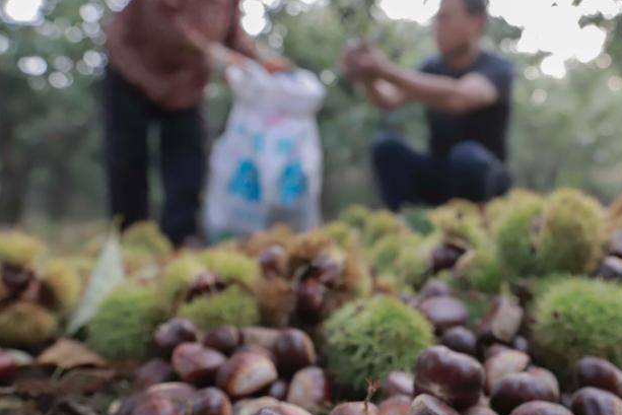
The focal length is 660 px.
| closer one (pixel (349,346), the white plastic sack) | Pixel (349,346) |
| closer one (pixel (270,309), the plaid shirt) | Pixel (270,309) |
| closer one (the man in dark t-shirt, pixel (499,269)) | Pixel (499,269) |
